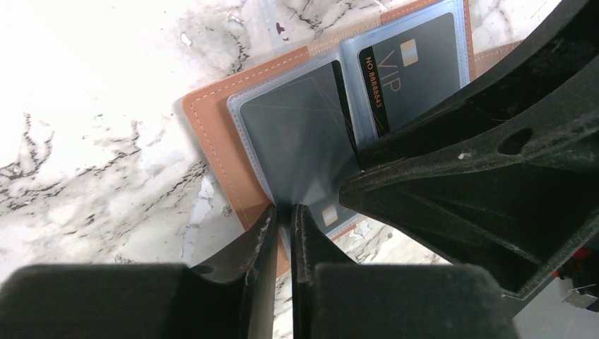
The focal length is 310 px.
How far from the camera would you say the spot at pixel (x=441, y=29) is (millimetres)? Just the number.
160
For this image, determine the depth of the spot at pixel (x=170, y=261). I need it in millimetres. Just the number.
140
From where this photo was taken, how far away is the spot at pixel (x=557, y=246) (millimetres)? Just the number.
92
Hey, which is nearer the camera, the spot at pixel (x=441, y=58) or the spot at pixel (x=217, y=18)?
spot at pixel (x=217, y=18)
